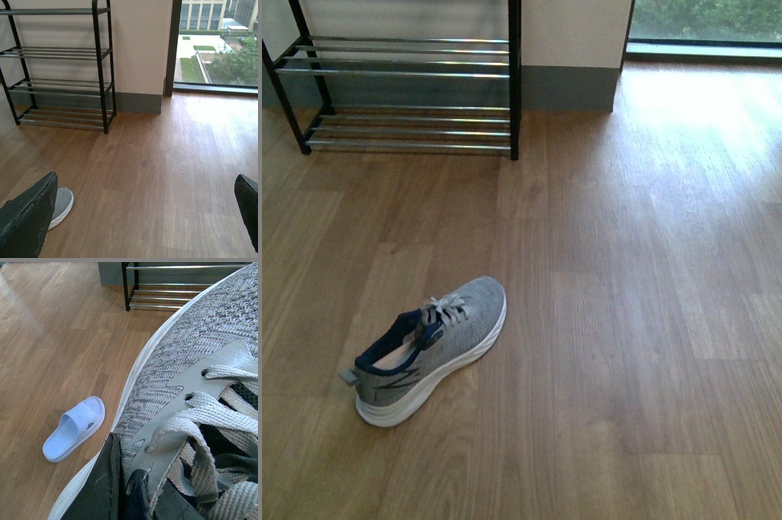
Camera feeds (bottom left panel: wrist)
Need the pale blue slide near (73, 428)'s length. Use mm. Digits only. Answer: 226
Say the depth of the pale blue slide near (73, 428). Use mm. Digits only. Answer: 621
